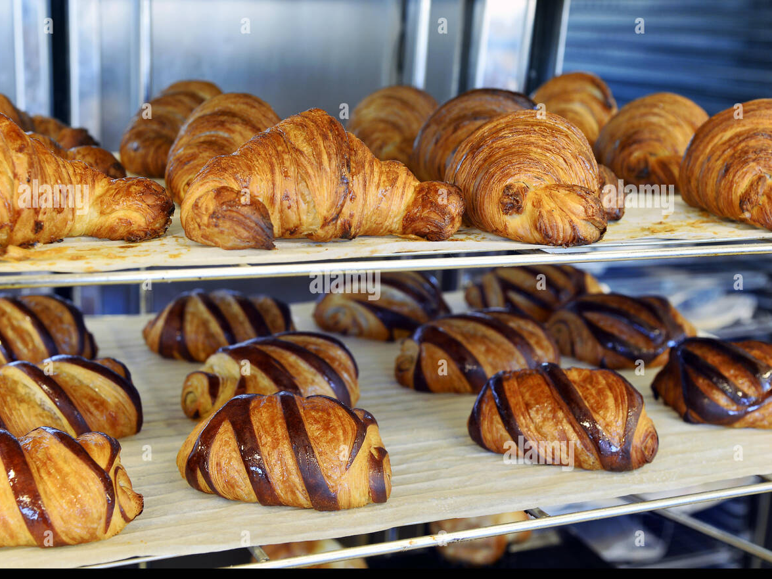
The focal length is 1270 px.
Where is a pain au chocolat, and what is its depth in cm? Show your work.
Pixel: (566, 418)
Edges: (473, 407), (656, 430)
Span in pixels = sqrt((656 - 473)**2 + (430 - 407)**2) = 184 px
True span ~ 10.8 cm
Distance from the camera = focal length * true span / span in pixels = 1270 * 10.8 / 184 = 74.5 cm
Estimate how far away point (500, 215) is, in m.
0.677
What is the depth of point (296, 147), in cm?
65.4
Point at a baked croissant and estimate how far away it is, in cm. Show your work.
Pixel: (311, 191)
Edges: (188, 188), (460, 196)
Span in pixels = sqrt((460 - 188)**2 + (196 - 188)**2) = 272 px
True span ~ 14.0 cm
Distance from the camera = focal length * true span / span in pixels = 1270 * 14.0 / 272 = 65.4 cm
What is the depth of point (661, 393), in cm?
84.7
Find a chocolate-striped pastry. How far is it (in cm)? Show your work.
Pixel: (288, 453)
Edges: (182, 447), (387, 460)
Span in pixels = sqrt((387 - 182)**2 + (460 - 447)**2) = 205 px
True span ~ 11.0 cm
Distance from the camera = focal length * true span / span in pixels = 1270 * 11.0 / 205 = 68.1 cm
